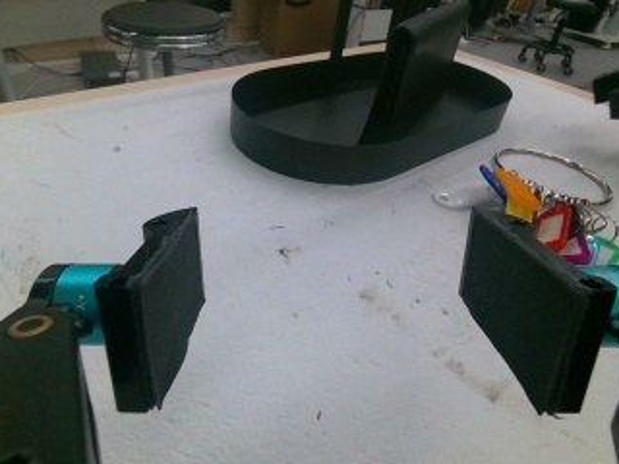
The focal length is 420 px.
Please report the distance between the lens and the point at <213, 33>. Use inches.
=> 41.8
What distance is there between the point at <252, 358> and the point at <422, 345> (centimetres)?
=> 7.7
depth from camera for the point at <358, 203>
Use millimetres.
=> 277
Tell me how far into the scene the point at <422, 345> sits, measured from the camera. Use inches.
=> 7.6
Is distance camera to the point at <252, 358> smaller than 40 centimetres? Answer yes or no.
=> Yes.
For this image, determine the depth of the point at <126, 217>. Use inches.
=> 9.4
